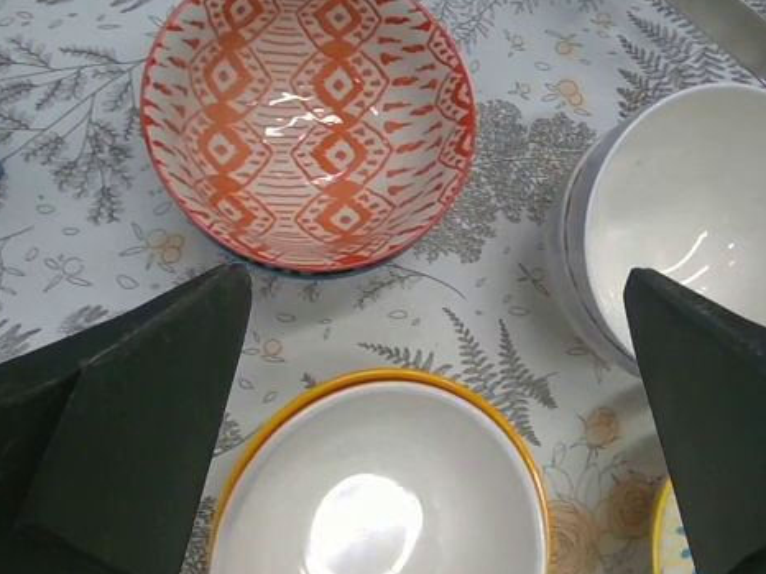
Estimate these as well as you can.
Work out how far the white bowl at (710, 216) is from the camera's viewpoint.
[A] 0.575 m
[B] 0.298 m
[B]
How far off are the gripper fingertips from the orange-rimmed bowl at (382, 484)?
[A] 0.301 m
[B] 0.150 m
[B]
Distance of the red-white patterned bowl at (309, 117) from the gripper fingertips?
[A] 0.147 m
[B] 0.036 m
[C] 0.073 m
[A]
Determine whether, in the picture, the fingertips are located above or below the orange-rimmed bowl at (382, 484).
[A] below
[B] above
[B]
